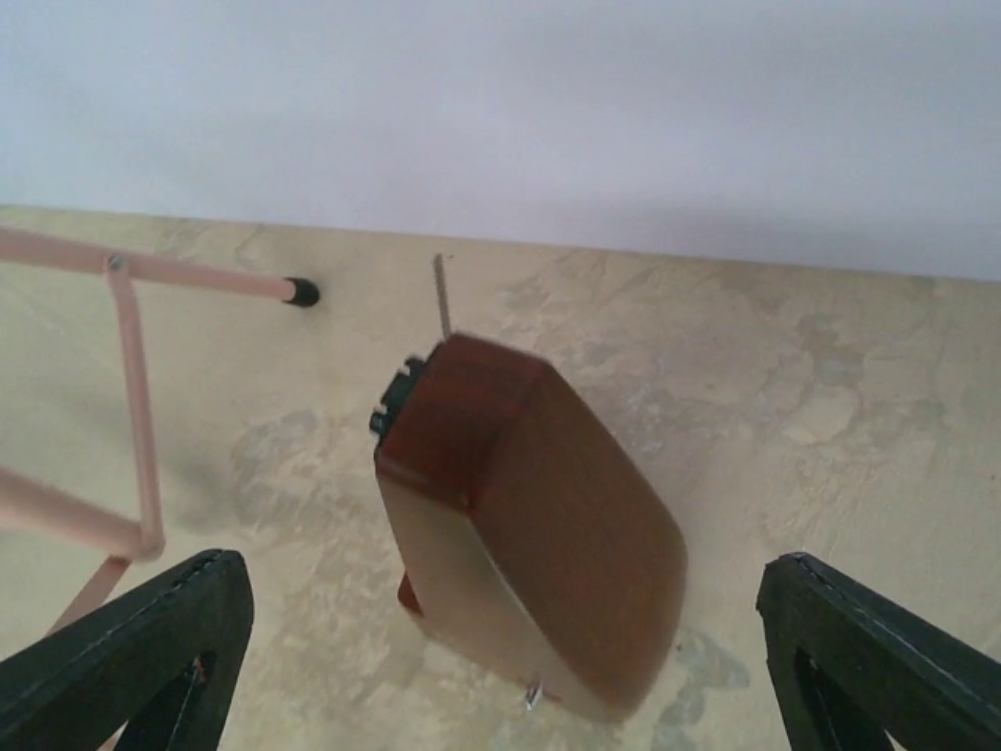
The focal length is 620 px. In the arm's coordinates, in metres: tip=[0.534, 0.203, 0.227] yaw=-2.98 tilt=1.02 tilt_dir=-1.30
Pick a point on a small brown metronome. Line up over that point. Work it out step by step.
Small brown metronome: pixel (543, 551)
Where the gripper would land: (564, 665)
Gap right in the picture ≈ 0.001 m
Gap up in the picture ≈ 0.019 m
Picture right, in the arm's axes = (cos(yaw), sin(yaw)) = (cos(-2.98), sin(-2.98)) = (-0.987, -0.161)
Picture up, in the arm's axes = (-sin(yaw), cos(yaw)) = (0.161, -0.987)
Move = gap right × picture right + gap up × picture up = 0.001 × (-0.987, -0.161) + 0.019 × (0.161, -0.987) = (0.002, -0.019) m
Target = tip + move = (0.534, 0.203) + (0.002, -0.019) = (0.536, 0.184) m
Distance to move = √(0.002² + (-0.019)²) = 0.019 m
Lined up before the move (within 0.02 m)? 0.019 < 0.02, so yes
